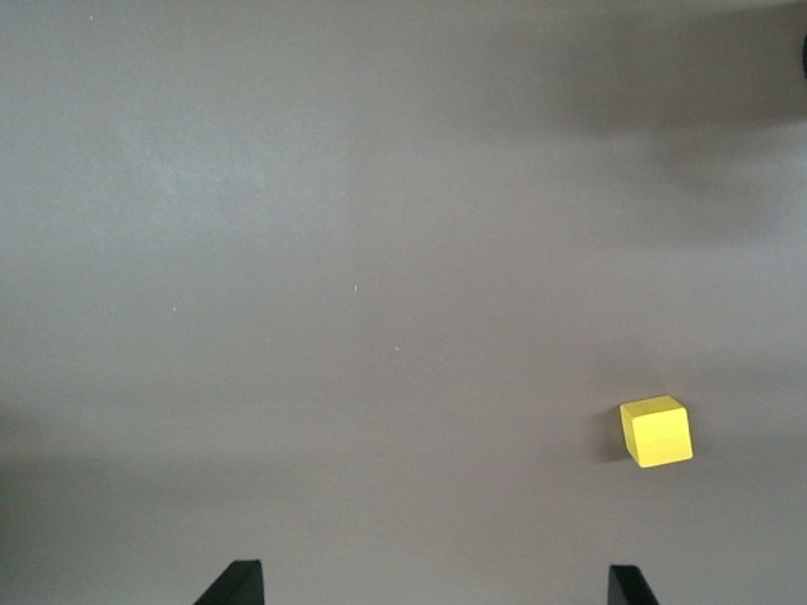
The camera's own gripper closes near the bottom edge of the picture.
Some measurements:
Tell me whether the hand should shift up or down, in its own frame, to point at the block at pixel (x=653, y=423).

It's down in the gripper's frame.

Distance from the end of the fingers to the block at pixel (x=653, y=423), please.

That's about 40.1 cm.

